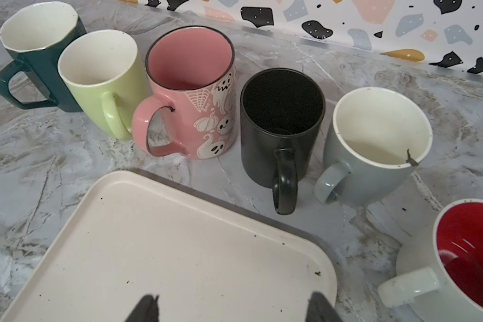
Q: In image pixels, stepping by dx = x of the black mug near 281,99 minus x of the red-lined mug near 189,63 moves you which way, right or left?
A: right
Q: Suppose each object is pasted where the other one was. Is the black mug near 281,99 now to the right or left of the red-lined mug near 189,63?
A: left
